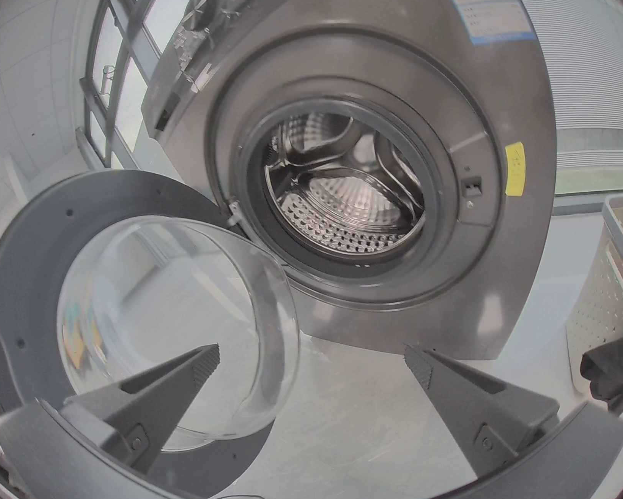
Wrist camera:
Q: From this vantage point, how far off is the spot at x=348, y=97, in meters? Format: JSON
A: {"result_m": 0.162}
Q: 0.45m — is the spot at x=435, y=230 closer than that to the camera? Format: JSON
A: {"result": true}
